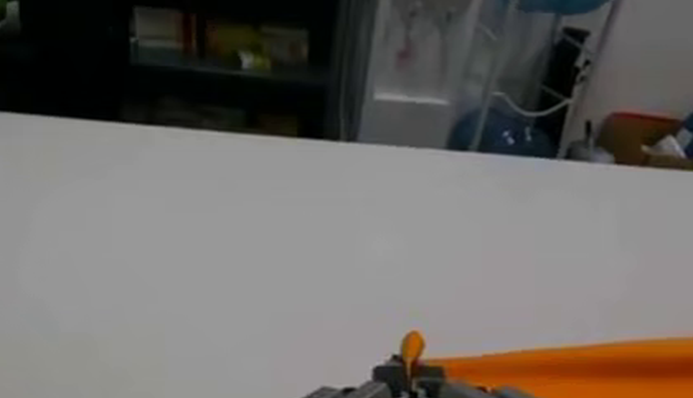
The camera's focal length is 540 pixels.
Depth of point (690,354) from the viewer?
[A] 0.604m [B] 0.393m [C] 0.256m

C

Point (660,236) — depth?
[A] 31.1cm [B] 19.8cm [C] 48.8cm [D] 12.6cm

C

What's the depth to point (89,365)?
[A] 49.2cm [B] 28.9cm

B

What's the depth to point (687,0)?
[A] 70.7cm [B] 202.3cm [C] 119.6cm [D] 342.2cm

B

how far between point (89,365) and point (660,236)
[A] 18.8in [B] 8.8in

A

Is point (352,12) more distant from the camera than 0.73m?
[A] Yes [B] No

A

